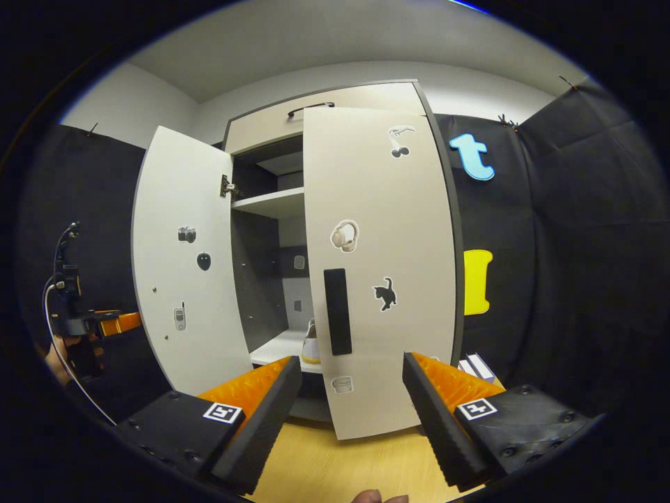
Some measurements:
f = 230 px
So how much further back is the spot at (280, 219) than the spot at (172, 365), then?
(A) 1091 mm
(B) 507 mm
B
how far away is the spot at (360, 193) from the camera in this shot
(A) 1305 mm
(B) 370 mm
(C) 858 mm
(D) 563 mm
B
Give the depth of the spot at (370, 102) relative to the camera.
(A) 397 mm
(B) 206 mm
(C) 107 mm
(D) 765 mm
A
Would you say the spot at (169, 271) or the spot at (334, 406) is farther from the camera?
(A) the spot at (334, 406)
(B) the spot at (169, 271)
A
the depth at the spot at (384, 367)?
(A) 369 mm
(B) 143 mm
(C) 230 mm
A
